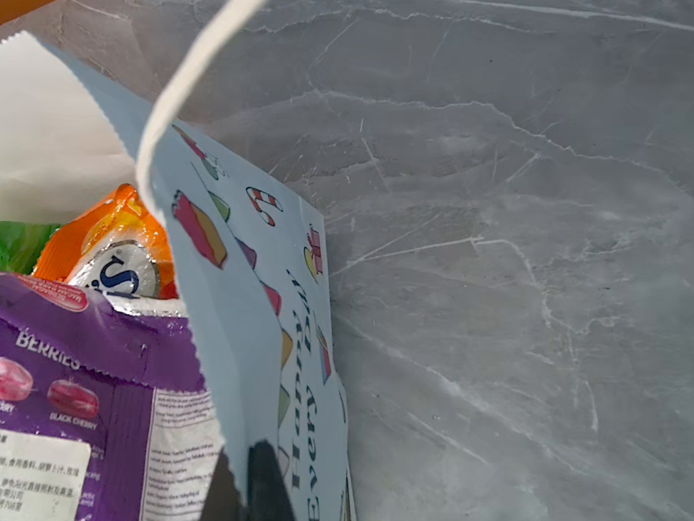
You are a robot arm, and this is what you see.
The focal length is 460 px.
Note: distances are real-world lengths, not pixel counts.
### Distance, point 213,369 to point 646,251?
13.6 in

### If you stretched a string from point 580,254 straight to point 45,66, how long would it be?
13.6 in

### Is point 188,411 nearer to the camera than point 580,254, or the other way round?
point 188,411

### Let me check the distance from point 567,372 to point 188,411.
10.4 in

### What's the distance to point 335,169 from the camera position?
15.6 in

